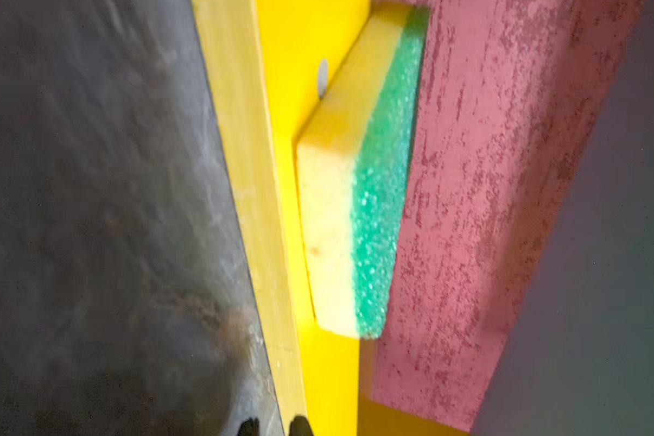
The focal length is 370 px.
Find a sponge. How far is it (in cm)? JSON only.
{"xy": [357, 138], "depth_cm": 8.5}
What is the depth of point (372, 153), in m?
0.084
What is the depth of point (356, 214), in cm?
8.9
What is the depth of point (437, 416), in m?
0.701
